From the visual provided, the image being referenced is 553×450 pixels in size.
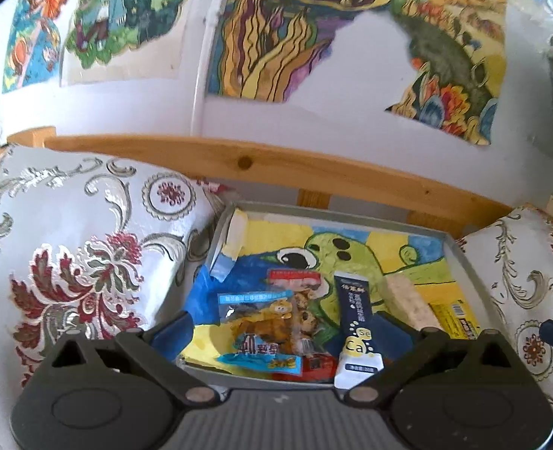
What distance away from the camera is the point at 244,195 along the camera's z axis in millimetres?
409

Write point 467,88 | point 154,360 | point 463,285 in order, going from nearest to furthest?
point 154,360 < point 463,285 < point 467,88

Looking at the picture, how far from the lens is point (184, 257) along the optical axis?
29.5cm

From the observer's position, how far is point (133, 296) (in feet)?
0.74

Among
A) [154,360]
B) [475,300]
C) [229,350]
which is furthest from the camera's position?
[475,300]

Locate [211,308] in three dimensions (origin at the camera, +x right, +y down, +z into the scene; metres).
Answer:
(-0.063, 0.080, 0.255)

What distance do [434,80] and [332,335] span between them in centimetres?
44.7

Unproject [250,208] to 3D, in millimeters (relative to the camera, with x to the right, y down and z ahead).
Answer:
(-38, -24, 397)

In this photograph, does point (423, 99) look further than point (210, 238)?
Yes

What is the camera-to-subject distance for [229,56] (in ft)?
1.24

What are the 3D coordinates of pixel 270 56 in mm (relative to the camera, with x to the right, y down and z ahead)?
(-10, -266, 382)

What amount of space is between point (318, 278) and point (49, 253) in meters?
0.30

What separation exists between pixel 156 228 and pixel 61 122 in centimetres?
39.0

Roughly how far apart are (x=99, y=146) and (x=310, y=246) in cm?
36.5

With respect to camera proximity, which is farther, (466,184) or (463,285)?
(466,184)

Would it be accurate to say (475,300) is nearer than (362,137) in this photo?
Yes

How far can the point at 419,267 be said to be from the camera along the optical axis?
14.49 inches

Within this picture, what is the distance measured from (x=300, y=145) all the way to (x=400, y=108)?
18.7cm

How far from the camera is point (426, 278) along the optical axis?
0.35m

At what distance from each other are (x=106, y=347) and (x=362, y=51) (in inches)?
19.00

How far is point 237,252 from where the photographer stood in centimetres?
34.4

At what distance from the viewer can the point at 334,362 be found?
21.8cm

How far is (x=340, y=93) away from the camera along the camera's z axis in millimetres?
407
